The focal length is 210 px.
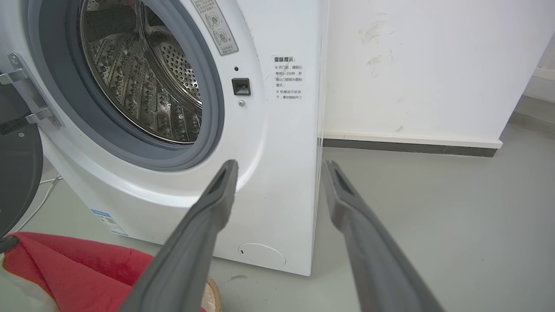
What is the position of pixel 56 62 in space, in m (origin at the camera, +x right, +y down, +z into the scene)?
(-0.374, -0.155, 0.344)

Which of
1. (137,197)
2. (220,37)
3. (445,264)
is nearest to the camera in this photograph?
(220,37)

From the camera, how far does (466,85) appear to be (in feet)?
2.244

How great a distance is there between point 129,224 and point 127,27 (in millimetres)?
532

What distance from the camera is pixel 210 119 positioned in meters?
0.311

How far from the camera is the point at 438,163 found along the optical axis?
31.82 inches

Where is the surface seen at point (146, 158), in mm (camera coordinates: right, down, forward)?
(-249, 11, 409)

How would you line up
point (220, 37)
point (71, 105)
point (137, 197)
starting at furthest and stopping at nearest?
point (137, 197)
point (71, 105)
point (220, 37)

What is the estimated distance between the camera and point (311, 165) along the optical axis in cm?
29.6

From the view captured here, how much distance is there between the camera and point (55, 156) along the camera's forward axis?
0.447m

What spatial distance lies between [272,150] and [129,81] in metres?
0.573

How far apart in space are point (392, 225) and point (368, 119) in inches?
16.54

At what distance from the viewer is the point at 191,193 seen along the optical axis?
43.6 centimetres

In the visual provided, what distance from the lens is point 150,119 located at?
2.096 feet

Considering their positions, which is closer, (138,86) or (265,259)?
(265,259)

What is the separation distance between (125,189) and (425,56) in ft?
3.039

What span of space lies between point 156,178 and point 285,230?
0.280m

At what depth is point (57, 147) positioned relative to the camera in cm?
42.5

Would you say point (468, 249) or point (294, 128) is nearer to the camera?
point (294, 128)

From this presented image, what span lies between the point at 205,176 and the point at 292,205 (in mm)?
168

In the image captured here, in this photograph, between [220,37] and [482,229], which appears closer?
[220,37]

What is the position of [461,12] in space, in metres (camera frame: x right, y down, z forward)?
(0.536, -0.405, 0.582)

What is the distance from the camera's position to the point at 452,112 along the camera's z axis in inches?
29.31
